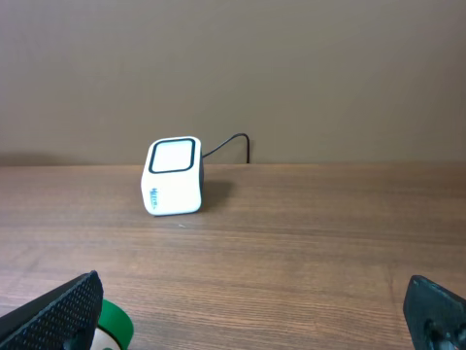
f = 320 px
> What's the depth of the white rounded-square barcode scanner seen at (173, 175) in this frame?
around 48.2 cm
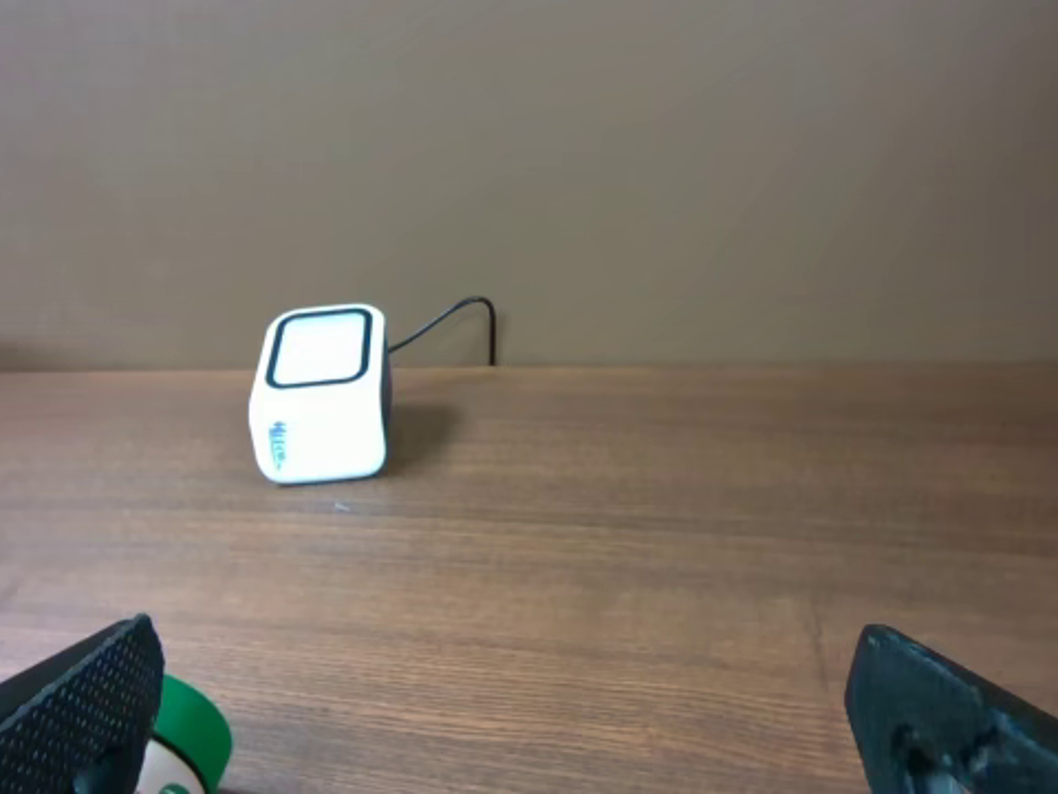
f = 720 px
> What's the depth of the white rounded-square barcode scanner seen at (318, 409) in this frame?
around 47.5 cm
